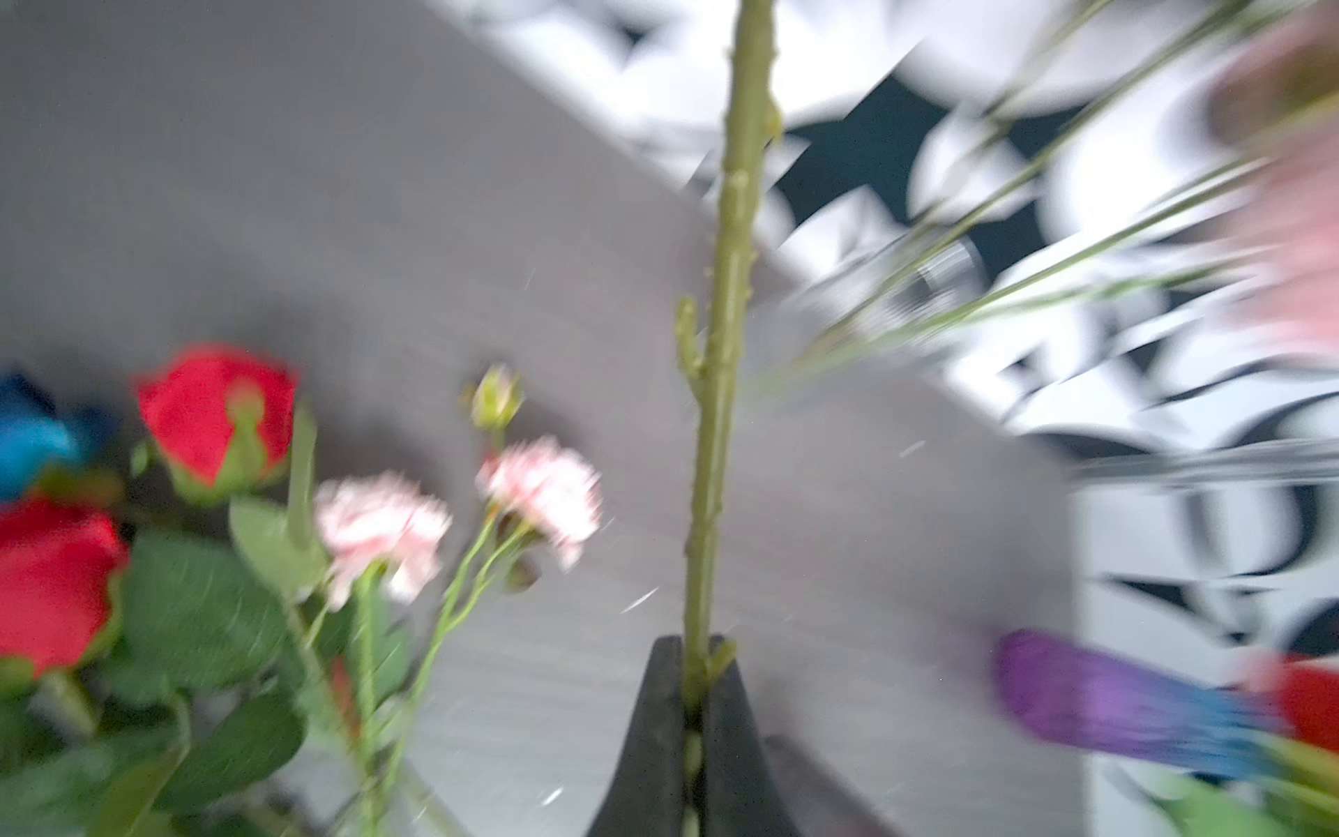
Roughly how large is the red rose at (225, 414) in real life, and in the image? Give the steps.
Physical size ≈ 5.8 cm
Edge pixels: (198, 347), (254, 486)
Size in the image = √((254 − 198)² + (486 − 347)²) = 150 px
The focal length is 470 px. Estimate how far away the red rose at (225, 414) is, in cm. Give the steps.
Depth = focal length × physical size ÷ size in the image = 470 × 5.8 ÷ 150 = 18.2 cm
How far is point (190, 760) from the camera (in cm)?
17.5
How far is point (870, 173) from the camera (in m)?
0.426
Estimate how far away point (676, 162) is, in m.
0.434
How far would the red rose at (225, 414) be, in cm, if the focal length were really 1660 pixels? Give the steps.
Depth = focal length × physical size ÷ size in the image = 1660 × 5.8 ÷ 150 = 64.2 cm
